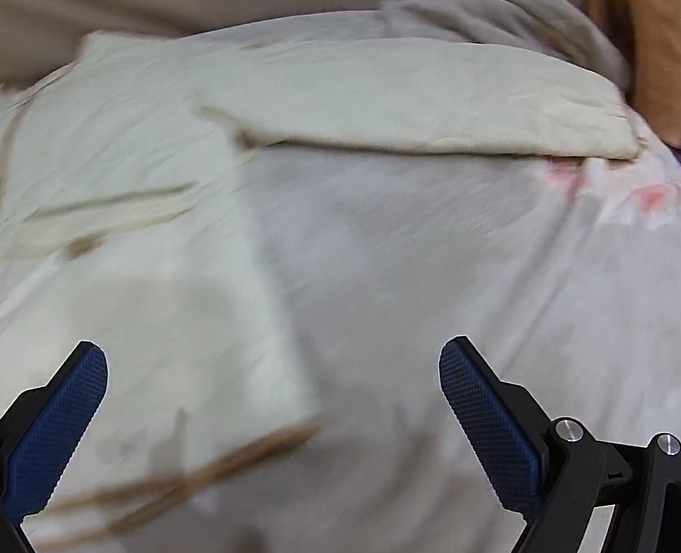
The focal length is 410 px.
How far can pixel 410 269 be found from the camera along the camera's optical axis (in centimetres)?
25.9

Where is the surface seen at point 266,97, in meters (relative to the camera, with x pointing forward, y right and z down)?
(0.341, -0.063, -0.159)

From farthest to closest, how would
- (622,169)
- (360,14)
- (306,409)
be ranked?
(360,14)
(622,169)
(306,409)

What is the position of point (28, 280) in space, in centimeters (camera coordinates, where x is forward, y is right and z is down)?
(21.4, -20.0, 0.8)

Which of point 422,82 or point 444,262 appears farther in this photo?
point 422,82

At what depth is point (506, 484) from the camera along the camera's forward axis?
0.08 m

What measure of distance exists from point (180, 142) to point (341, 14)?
1.131 feet

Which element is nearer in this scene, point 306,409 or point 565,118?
point 306,409

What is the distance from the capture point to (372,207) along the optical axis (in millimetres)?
297

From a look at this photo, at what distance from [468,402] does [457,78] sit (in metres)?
0.36

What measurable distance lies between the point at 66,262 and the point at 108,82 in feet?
0.79

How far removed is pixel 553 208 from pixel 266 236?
22.5 cm

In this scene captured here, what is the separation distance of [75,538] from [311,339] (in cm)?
16.4

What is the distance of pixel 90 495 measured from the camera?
0.15 metres

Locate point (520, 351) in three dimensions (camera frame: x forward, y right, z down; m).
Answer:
(0.217, 0.103, 0.044)

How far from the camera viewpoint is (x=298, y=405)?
0.18 meters

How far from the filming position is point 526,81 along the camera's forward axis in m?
0.36

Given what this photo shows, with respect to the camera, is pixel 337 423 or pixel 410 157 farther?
pixel 410 157

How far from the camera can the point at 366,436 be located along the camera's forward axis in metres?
0.19

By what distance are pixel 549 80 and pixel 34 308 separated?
490 millimetres

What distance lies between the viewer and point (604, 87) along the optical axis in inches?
14.16

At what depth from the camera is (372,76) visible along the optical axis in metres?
0.37

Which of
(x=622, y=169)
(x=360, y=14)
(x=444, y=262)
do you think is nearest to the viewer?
(x=444, y=262)
